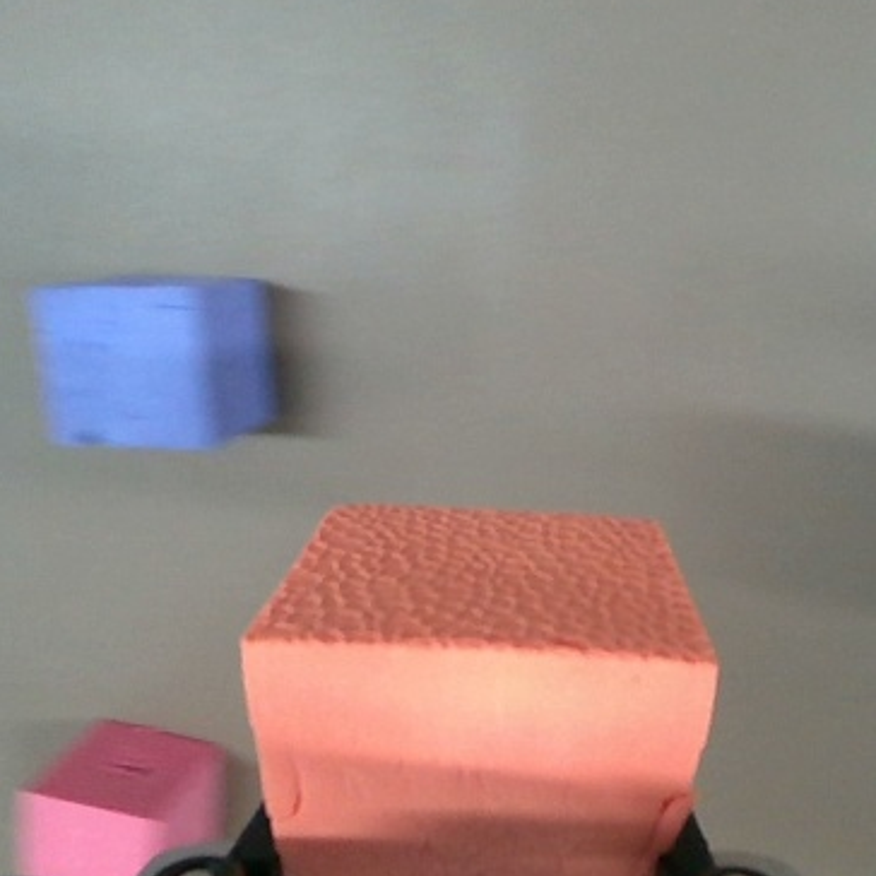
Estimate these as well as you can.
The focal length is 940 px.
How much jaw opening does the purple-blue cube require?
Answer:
Something like 6.0 centimetres.
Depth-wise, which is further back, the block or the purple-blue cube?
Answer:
The purple-blue cube is more distant.
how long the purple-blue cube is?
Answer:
About 8.9 centimetres.
